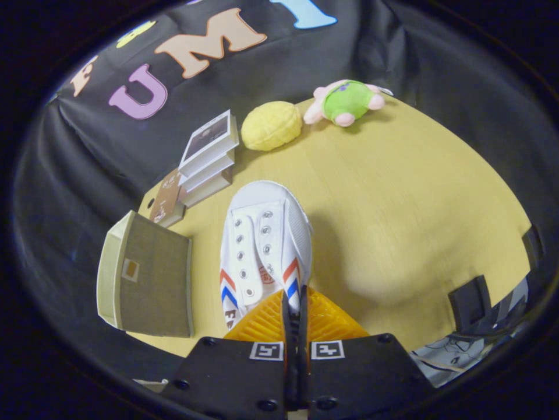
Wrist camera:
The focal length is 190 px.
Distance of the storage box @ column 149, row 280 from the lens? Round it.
0.27 m

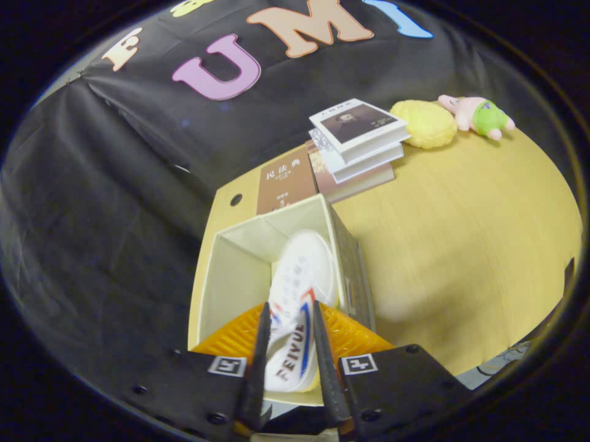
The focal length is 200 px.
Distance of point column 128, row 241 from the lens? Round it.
0.56 m

